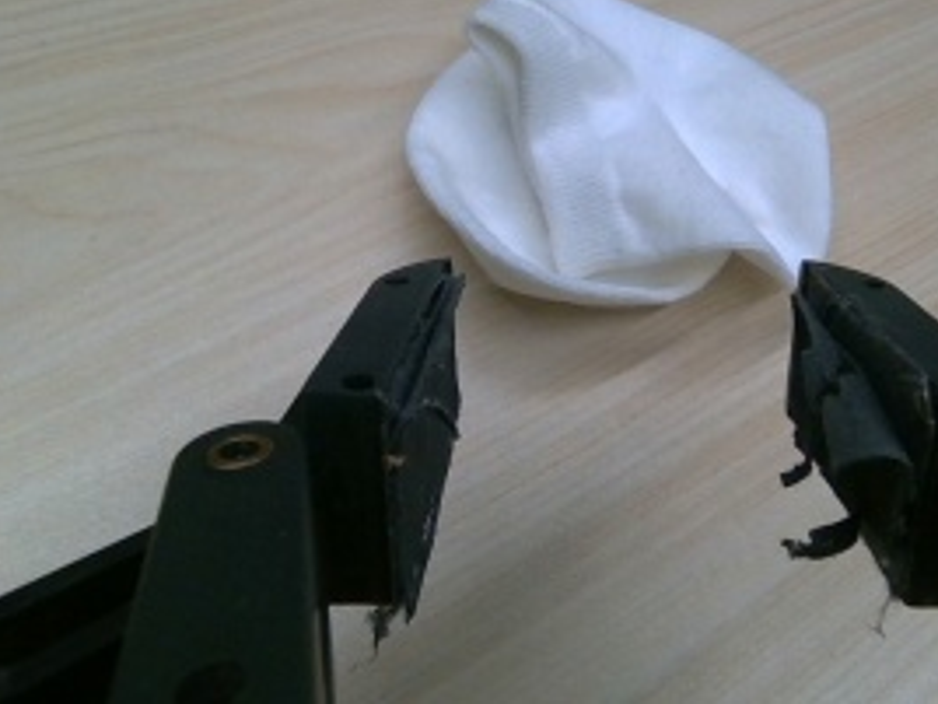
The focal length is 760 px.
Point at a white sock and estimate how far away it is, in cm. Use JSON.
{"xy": [617, 152], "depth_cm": 15.4}
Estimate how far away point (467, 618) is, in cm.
12.7
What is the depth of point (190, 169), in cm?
16.7
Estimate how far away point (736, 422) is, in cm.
15.5
